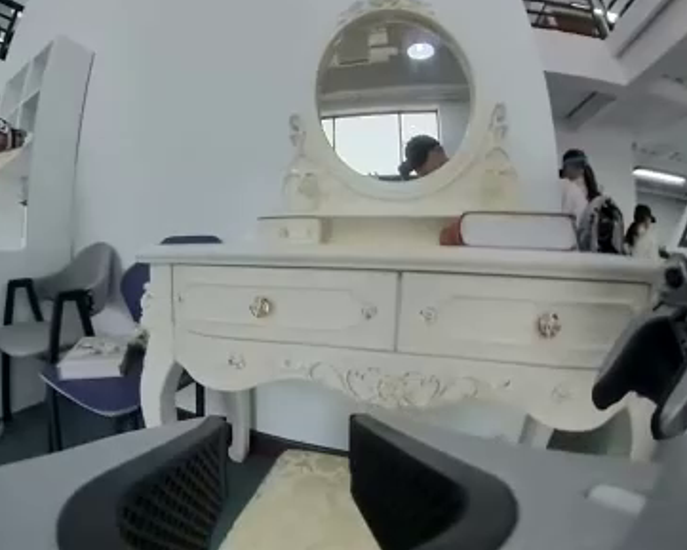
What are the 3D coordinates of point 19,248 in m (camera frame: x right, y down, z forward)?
(-1.422, -0.125, 0.785)

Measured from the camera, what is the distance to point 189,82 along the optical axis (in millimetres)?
877

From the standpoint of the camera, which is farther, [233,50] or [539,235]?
[233,50]

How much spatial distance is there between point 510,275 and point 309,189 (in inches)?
23.34

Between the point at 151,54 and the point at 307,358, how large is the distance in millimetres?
1442

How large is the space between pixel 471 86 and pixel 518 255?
0.645 m

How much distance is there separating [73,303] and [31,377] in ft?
2.013

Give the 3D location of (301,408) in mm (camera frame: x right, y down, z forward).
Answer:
(-130, 452, 909)

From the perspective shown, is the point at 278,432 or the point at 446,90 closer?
the point at 446,90

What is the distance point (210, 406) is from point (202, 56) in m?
1.372

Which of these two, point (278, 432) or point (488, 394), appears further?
point (278, 432)

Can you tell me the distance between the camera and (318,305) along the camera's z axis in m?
0.430

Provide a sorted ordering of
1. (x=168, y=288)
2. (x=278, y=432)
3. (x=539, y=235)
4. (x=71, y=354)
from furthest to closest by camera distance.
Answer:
(x=278, y=432) → (x=71, y=354) → (x=168, y=288) → (x=539, y=235)

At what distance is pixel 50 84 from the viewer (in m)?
0.785

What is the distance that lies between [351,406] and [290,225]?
23.52 inches

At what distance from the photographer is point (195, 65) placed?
0.868m

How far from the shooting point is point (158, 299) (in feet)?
1.553

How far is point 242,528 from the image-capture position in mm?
265

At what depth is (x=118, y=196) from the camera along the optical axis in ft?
3.183

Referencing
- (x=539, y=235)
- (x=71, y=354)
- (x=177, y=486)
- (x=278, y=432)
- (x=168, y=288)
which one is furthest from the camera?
(x=278, y=432)

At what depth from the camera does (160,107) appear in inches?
35.69

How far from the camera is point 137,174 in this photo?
0.945 m

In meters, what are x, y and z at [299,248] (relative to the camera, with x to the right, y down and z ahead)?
(-0.063, -0.039, 0.414)
